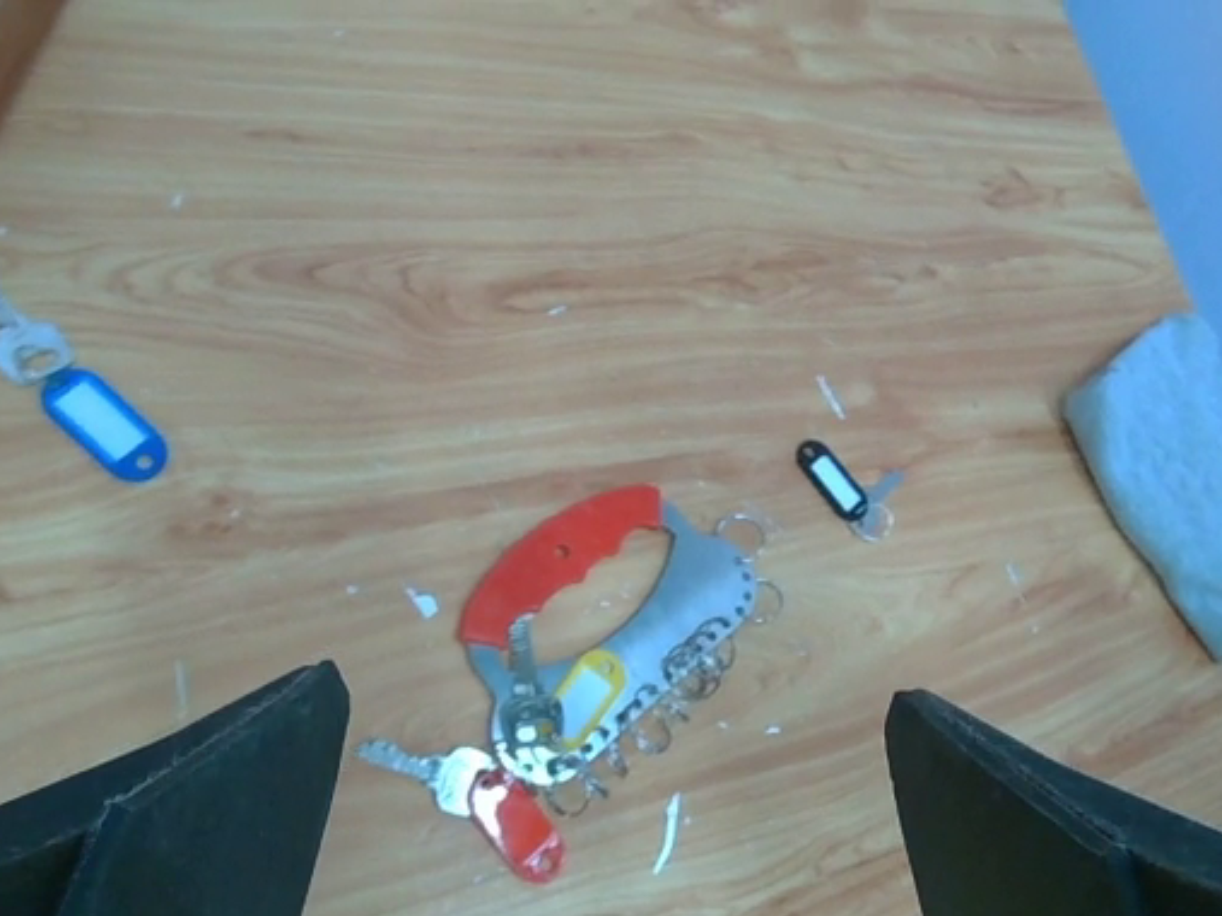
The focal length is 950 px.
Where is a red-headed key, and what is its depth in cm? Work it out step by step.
Position in the image: (507, 808)
Opposite edges: (478, 776), (555, 872)
Size in pixels = √((555 - 478)² + (872 - 776)²) = 123 px
Actual size ≈ 4.8 cm
Depth = focal length × actual size / size in pixels = 950 × 4.8 / 123 = 37.1 cm
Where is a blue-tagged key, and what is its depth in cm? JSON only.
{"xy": [30, 350], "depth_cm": 33.7}
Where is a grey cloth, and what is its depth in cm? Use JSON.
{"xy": [1182, 444], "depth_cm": 59.0}
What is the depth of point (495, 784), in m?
0.364
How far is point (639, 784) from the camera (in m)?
0.391
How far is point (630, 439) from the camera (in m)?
0.439
